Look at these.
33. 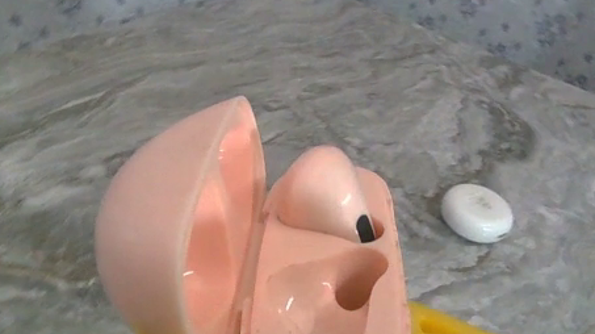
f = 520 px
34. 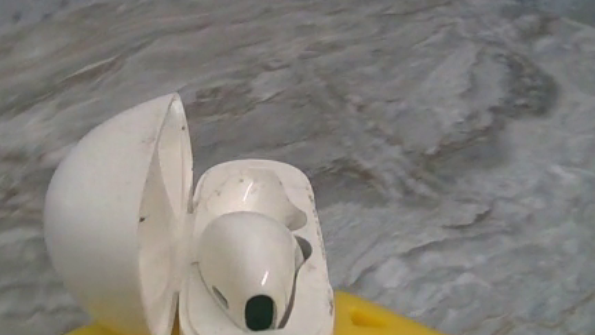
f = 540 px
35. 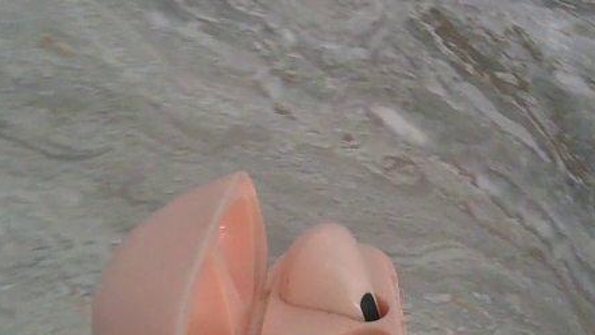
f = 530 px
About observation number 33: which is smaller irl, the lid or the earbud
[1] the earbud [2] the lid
[1] the earbud
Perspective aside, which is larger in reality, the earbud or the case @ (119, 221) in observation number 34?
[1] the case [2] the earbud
[1] the case
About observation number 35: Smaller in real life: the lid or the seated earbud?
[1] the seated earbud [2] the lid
[1] the seated earbud
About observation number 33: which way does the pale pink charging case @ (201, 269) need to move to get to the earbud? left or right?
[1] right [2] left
[1] right
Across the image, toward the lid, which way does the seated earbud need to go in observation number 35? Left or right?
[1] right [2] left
[2] left
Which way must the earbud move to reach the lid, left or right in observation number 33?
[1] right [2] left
[2] left
